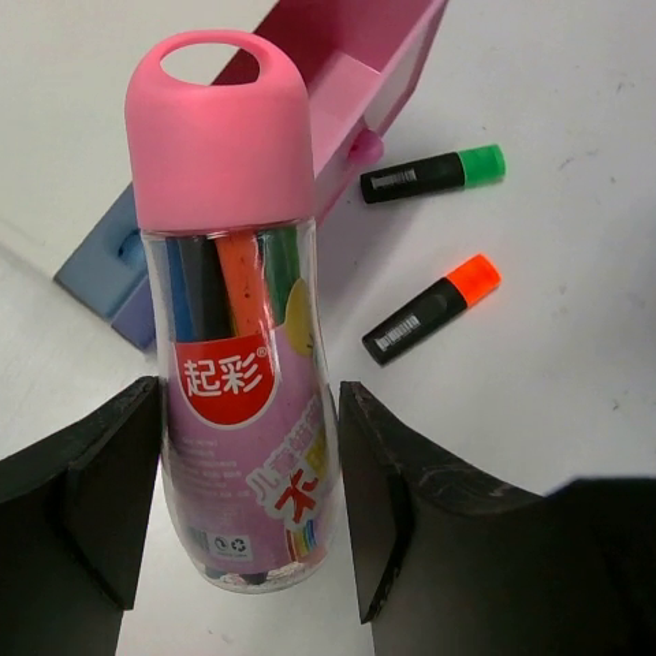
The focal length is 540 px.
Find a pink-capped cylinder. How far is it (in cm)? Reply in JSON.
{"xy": [220, 151], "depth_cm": 11.1}
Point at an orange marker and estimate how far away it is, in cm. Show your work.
Position in the image: (476, 279)
Opposite edges: (369, 352), (494, 266)
Size in the image = √((494 - 369)² + (352 - 266)²) = 152 px
Actual size ≈ 10.7 cm
Distance = focal length × actual size / size in the image = 540 × 10.7 / 152 = 38.0 cm
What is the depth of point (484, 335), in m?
0.377
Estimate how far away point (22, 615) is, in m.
0.070
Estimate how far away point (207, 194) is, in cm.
11.2
